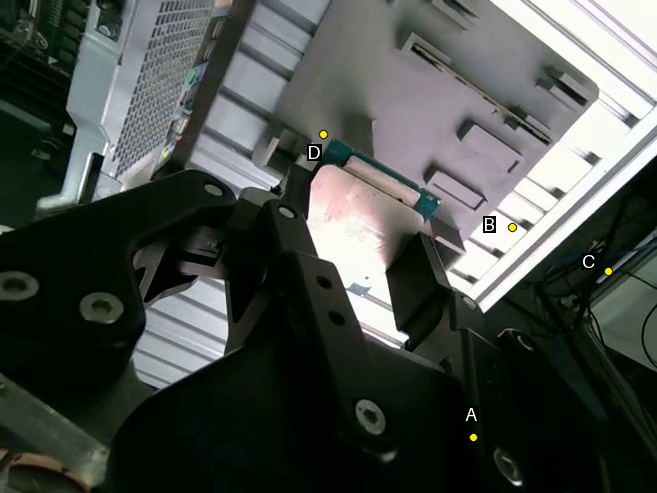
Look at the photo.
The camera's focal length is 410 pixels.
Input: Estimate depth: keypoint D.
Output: 353 mm.
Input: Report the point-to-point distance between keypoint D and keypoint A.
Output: 311 mm.
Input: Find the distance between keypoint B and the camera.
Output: 397 mm.
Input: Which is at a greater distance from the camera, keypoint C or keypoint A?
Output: Keypoint C.
